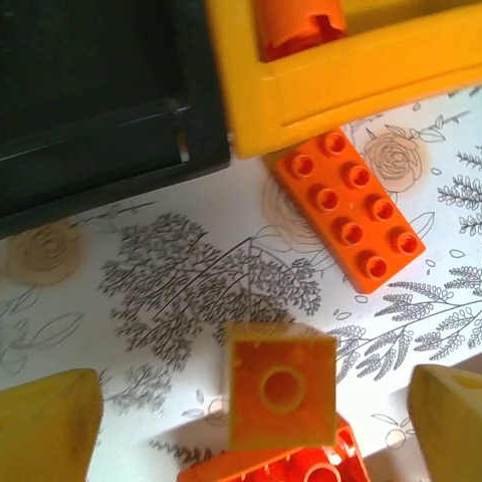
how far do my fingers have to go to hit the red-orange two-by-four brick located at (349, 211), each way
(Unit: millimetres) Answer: 38 millimeters right / 15 millimeters up / 75 millimeters forward.
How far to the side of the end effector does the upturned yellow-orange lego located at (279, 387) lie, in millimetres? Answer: 8 millimeters right.
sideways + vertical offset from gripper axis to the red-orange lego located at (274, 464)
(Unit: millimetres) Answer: 8 millimeters right / 57 millimeters down.
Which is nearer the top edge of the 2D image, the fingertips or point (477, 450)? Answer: The fingertips.
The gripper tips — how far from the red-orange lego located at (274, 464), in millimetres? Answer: 60 millimeters.
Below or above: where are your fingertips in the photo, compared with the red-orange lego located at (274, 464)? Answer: Above.
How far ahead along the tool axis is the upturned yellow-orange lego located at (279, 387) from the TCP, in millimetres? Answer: 17 millimeters.
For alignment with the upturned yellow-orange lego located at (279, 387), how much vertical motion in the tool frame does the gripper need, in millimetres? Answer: 18 millimeters down.
